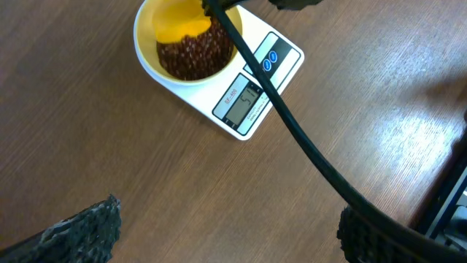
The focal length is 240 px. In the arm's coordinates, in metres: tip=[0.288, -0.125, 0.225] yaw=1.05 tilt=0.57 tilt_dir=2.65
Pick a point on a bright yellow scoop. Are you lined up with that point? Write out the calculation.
Bright yellow scoop: at (180, 20)
Spot straight below the gripper: (236, 175)
Offset right in the picture ≈ -0.062 m
Offset up in the picture ≈ 0.172 m
Picture right, in the arm's axes = (cos(yaw), sin(yaw)) = (cos(1.05), sin(1.05)) = (0.498, 0.867)
Picture up, in the arm's axes = (-sin(yaw), cos(yaw)) = (-0.867, 0.498)
Move = offset right * picture right + offset up * picture up = -0.062 * (0.498, 0.867) + 0.172 * (-0.867, 0.498) = (-0.180, 0.032) m
Target = tip + move = (0.288, -0.125) + (-0.180, 0.032) = (0.108, -0.093) m
Distance to move = sqrt((-0.180)^2 + 0.032^2) = 0.183 m
Lined up (within 0.02 m)? 0.183 >= 0.02, so no
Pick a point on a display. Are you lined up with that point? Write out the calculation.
Display: at (242, 106)
Spot straight below the gripper: (236, 175)
Offset right in the picture ≈ 0.008 m
Offset up in the picture ≈ 0.093 m
Picture right, in the arm's axes = (cos(yaw), sin(yaw)) = (cos(1.05), sin(1.05)) = (0.498, 0.867)
Picture up, in the arm's axes = (-sin(yaw), cos(yaw)) = (-0.867, 0.498)
Move = offset right * picture right + offset up * picture up = 0.008 * (0.498, 0.867) + 0.093 * (-0.867, 0.498) = (-0.077, 0.053) m
Target = tip + move = (0.288, -0.125) + (-0.077, 0.053) = (0.211, -0.072) m
Distance to move = sqrt((-0.077)^2 + 0.053^2) = 0.093 m
Lined up (within 0.02 m)? 0.093 >= 0.02, so no
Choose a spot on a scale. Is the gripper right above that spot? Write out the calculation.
Scale: at (229, 98)
Spot straight below the gripper: (236, 175)
Offset right in the picture ≈ -0.010 m
Offset up in the picture ≈ 0.104 m
Picture right, in the arm's axes = (cos(yaw), sin(yaw)) = (cos(1.05), sin(1.05)) = (0.498, 0.867)
Picture up, in the arm's axes = (-sin(yaw), cos(yaw)) = (-0.867, 0.498)
Move = offset right * picture right + offset up * picture up = -0.010 * (0.498, 0.867) + 0.104 * (-0.867, 0.498) = (-0.095, 0.043) m
Target = tip + move = (0.288, -0.125) + (-0.095, 0.043) = (0.193, -0.082) m
Distance to move = sqrt((-0.095)^2 + 0.043^2) = 0.104 m
Lined up (within 0.02 m)? 0.104 >= 0.02, so no
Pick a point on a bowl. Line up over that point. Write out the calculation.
Bowl: at (143, 29)
Spot straight below the gripper: (236, 175)
Offset right in the picture ≈ -0.108 m
Offset up in the picture ≈ 0.170 m
Picture right, in the arm's axes = (cos(yaw), sin(yaw)) = (cos(1.05), sin(1.05)) = (0.498, 0.867)
Picture up, in the arm's axes = (-sin(yaw), cos(yaw)) = (-0.867, 0.498)
Move = offset right * picture right + offset up * picture up = -0.108 * (0.498, 0.867) + 0.170 * (-0.867, 0.498) = (-0.201, -0.009) m
Target = tip + move = (0.288, -0.125) + (-0.201, -0.009) = (0.087, -0.134) m
Distance to move = sqrt((-0.201)^2 + (-0.009)^2) = 0.201 m
Lined up already (within 0.02 m)? 0.201 >= 0.02, so no
